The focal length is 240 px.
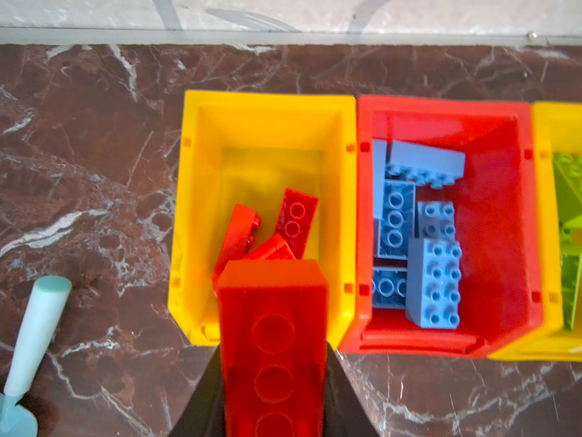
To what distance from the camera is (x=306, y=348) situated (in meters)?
0.065

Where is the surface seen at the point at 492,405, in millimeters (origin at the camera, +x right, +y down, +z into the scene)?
(186, 163, 241)

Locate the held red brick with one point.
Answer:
(273, 302)

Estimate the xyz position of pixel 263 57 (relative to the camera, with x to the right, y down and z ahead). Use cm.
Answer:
(-3.0, -15.7, 25.1)

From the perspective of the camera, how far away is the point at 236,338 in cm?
6.3

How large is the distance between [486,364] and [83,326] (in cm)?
38.4

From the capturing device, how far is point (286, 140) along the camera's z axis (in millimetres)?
223

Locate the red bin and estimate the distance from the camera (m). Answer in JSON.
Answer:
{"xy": [494, 227], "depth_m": 0.196}

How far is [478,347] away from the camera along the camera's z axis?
19.9 centimetres

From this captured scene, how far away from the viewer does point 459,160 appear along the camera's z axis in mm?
222

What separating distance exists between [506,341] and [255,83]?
0.292 m

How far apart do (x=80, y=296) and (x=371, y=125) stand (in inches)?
11.55

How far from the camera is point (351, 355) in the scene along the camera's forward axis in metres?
0.236

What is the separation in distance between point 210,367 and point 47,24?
39.1cm

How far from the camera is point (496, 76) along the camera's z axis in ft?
0.871

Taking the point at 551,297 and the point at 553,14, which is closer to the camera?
the point at 551,297

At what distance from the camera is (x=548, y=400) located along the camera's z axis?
0.805ft

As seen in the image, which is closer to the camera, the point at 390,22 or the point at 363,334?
the point at 363,334

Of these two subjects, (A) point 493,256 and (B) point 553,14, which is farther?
(B) point 553,14
